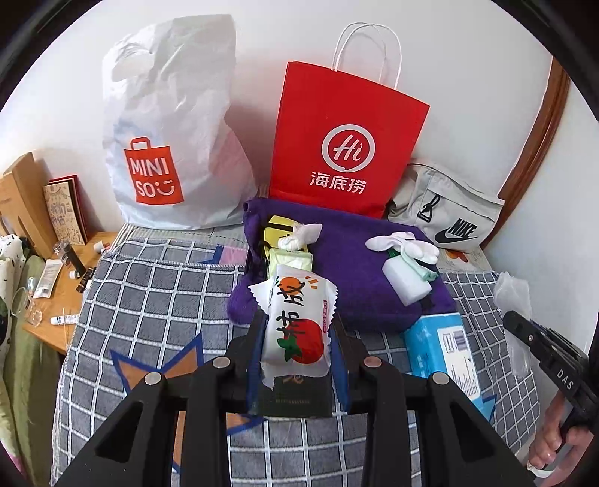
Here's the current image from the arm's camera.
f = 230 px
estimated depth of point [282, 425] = 21 cm
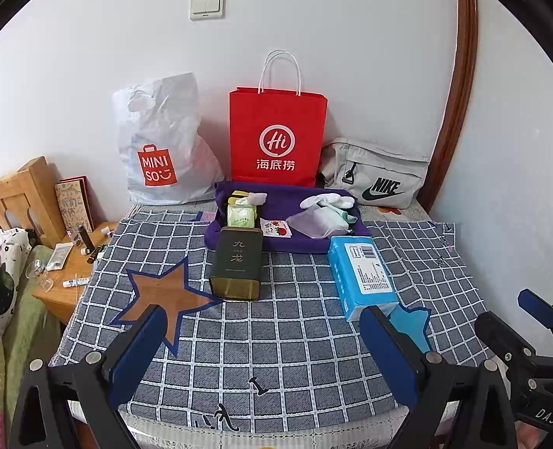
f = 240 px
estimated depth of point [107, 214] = 75 cm
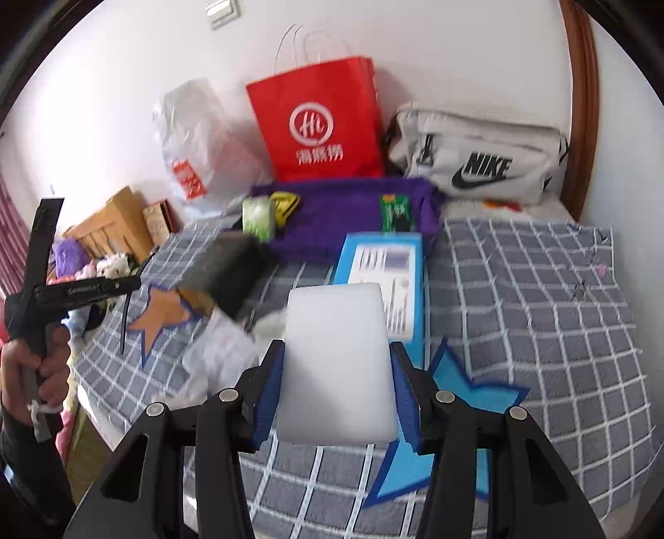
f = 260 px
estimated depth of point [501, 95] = 35 cm
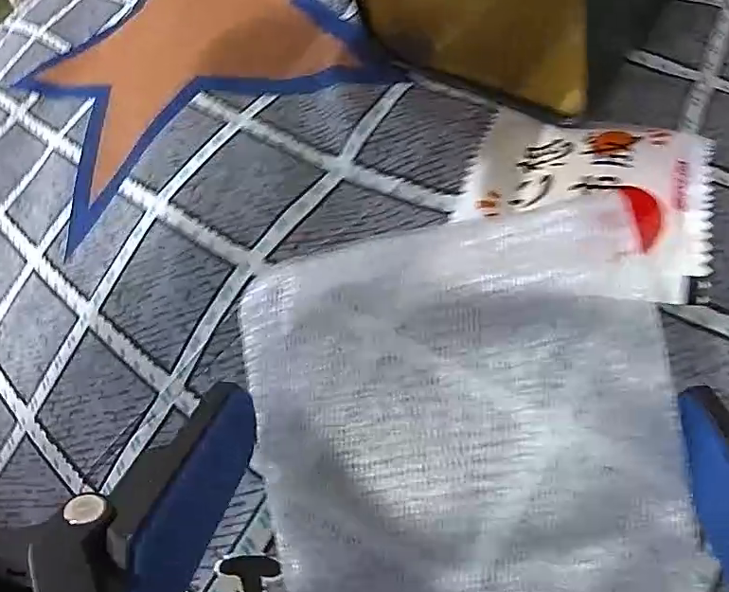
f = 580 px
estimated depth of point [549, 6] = 12 cm
